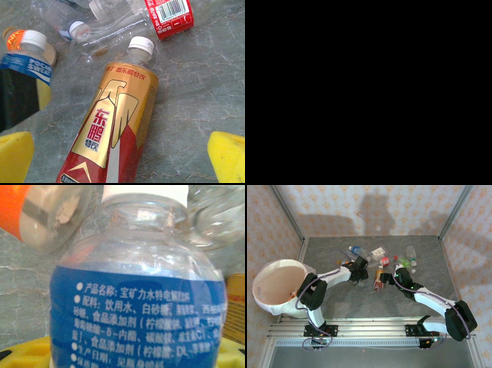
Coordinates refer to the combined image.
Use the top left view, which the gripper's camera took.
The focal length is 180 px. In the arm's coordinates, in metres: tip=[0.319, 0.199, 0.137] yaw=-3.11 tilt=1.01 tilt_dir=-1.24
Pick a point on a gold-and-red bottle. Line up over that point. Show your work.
Gold-and-red bottle: at (118, 102)
Spot straight below the gripper: (168, 153)
Error right in the picture ~ -0.028 m
Error up in the picture ~ 0.041 m
Picture right, in the arm's axes = (cos(yaw), sin(yaw)) = (cos(-3.11), sin(-3.11)) = (-1.000, -0.032)
Picture up, in the arm's axes = (-sin(yaw), cos(yaw)) = (0.032, -1.000)
Move = error right * picture right + error up * picture up = -0.028 * (-1.000, -0.032) + 0.041 * (0.032, -1.000) = (0.029, -0.040) m
Target = tip + move = (0.319, 0.199) + (0.029, -0.040) = (0.348, 0.159) m
Length of the move = sqrt(0.029**2 + (-0.040)**2) = 0.049 m
Lined up already (within 0.02 m)? 0.049 >= 0.02, so no
